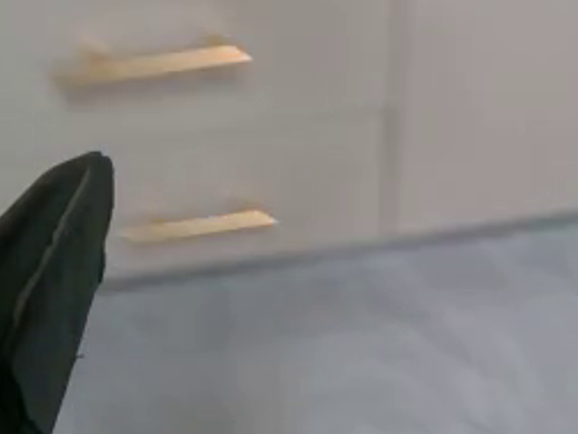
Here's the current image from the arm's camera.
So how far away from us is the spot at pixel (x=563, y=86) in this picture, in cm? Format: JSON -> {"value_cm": 73.0}
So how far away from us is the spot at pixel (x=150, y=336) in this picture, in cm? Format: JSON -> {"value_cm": 96.1}
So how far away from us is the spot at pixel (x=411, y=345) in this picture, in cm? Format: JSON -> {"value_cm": 93.5}
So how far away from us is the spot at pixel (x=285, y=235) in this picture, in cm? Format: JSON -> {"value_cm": 87.5}
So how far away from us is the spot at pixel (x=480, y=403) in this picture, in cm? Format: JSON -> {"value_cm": 90.4}
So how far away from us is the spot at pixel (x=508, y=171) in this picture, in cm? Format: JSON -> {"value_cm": 83.4}
